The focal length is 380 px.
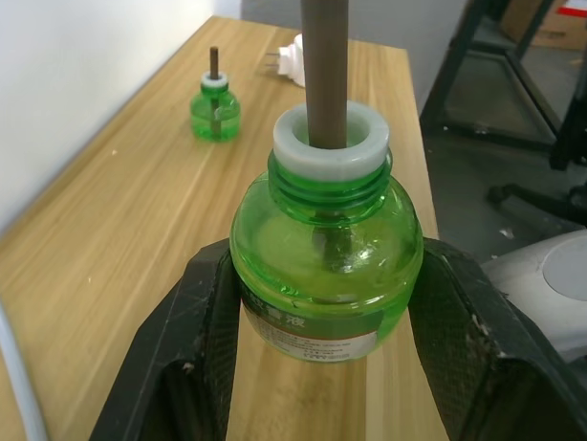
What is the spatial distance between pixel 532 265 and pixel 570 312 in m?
0.048

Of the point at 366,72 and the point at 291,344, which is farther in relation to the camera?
the point at 366,72

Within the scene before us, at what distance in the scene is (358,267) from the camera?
7.2 cm

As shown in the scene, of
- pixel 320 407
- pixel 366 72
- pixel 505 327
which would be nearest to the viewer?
pixel 505 327

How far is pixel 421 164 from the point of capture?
1.151ft

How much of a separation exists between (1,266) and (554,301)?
15.21 inches

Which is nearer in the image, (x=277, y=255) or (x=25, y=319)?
(x=277, y=255)

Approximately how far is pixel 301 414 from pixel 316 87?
6.77 inches

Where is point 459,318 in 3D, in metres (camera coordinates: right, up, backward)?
(0.029, -0.017, -0.067)

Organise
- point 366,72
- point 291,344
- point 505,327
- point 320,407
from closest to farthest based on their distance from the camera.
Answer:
point 505,327
point 291,344
point 320,407
point 366,72

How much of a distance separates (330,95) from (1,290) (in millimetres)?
242

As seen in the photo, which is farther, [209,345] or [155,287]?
[155,287]

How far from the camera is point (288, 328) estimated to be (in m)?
0.078

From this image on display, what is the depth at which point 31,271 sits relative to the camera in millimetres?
228

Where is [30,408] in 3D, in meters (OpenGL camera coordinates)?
(-0.121, -0.087, -0.172)

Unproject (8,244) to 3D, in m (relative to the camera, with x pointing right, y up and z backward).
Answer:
(-0.186, -0.016, -0.242)

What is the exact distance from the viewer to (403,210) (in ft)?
0.255

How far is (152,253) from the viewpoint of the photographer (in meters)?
0.246

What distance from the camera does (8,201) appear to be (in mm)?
249

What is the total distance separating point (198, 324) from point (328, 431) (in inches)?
5.94

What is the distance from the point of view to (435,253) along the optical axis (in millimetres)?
80

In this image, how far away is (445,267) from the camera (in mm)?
75

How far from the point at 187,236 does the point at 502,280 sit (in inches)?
10.67
